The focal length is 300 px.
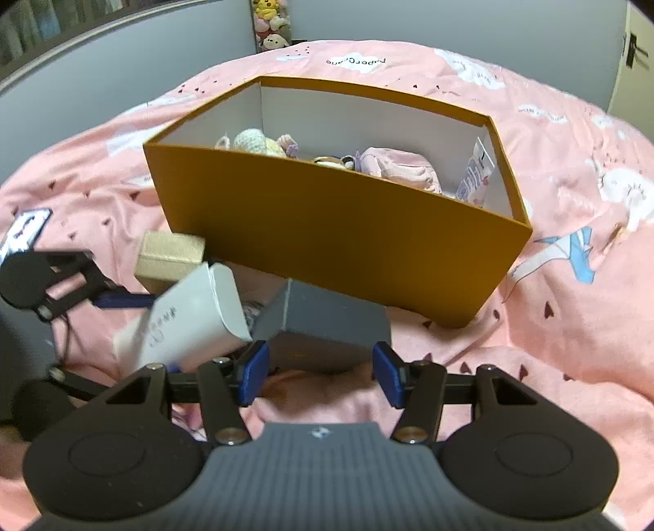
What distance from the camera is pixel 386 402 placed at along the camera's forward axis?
0.607ft

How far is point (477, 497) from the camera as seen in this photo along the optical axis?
34 mm

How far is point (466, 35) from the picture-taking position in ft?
4.29

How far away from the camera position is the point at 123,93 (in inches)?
42.43

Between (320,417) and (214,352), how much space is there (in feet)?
0.28

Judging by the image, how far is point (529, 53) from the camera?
46.33 inches

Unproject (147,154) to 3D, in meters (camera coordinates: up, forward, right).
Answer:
(0.099, 0.208, -0.143)

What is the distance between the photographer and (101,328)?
23.2 cm

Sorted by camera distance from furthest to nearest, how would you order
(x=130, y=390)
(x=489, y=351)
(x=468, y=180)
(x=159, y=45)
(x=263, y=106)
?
(x=159, y=45) > (x=263, y=106) > (x=468, y=180) > (x=489, y=351) > (x=130, y=390)

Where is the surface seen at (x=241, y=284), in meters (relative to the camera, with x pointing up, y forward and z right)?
(-0.008, 0.269, -0.072)

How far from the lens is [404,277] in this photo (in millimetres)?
218

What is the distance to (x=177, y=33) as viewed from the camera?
1.17 metres

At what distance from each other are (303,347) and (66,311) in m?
0.15

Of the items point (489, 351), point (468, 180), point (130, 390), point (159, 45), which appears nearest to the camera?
point (130, 390)

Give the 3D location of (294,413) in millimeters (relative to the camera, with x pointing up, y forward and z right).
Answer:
(-102, 207, -20)

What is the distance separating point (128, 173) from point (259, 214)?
255mm

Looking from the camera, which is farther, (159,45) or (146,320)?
(159,45)

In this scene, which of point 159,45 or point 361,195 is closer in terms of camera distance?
point 361,195

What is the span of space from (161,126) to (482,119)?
47.0 cm

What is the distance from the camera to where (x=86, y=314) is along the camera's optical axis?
0.742 ft

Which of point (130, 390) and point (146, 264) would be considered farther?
point (146, 264)

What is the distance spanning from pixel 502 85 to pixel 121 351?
107.4cm

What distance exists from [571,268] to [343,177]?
0.719 feet
